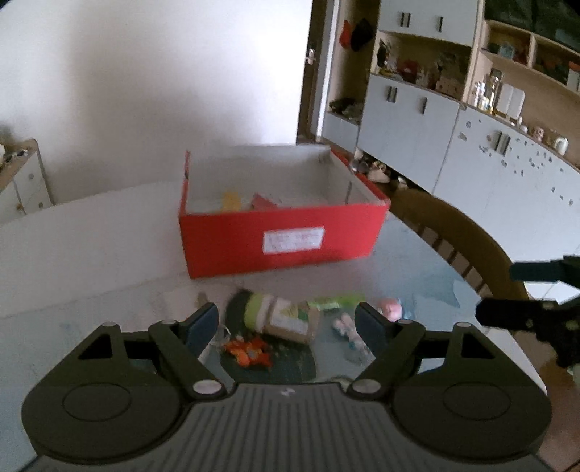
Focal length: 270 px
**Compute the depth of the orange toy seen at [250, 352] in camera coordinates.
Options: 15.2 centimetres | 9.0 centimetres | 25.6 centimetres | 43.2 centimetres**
25.6 centimetres

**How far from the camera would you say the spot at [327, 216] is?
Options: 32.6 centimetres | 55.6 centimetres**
32.6 centimetres

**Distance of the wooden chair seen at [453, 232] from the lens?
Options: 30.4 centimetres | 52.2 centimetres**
52.2 centimetres

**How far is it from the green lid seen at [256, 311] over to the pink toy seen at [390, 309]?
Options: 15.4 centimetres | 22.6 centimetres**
15.4 centimetres

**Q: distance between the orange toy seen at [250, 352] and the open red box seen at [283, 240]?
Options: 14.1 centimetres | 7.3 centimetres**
14.1 centimetres

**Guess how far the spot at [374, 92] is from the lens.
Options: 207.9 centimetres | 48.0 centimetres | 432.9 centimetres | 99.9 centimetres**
207.9 centimetres

